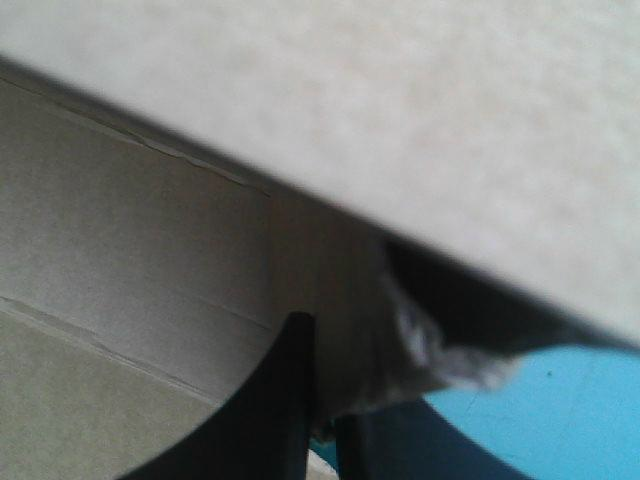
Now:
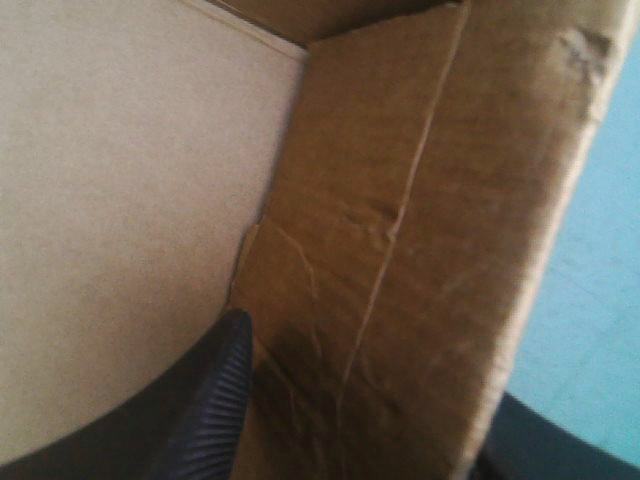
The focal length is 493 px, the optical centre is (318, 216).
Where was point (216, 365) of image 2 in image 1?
on the gripper
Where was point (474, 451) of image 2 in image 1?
on the gripper
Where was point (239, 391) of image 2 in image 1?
on the gripper
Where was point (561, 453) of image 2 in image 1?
on the gripper
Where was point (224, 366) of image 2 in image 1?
on the gripper
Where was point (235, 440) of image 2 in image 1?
on the gripper
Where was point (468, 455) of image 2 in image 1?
on the gripper
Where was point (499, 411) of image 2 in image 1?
on the gripper
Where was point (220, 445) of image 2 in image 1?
on the gripper
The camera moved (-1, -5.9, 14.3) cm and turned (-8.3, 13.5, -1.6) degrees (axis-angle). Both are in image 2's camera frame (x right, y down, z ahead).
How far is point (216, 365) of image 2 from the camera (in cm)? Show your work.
Same point in image 1: it moves with the camera, so can't triangulate
Estimated depth ≈ 9.1 cm
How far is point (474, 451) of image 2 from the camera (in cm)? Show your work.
Same point in image 1: it moves with the camera, so can't triangulate
Estimated depth ≈ 6.9 cm
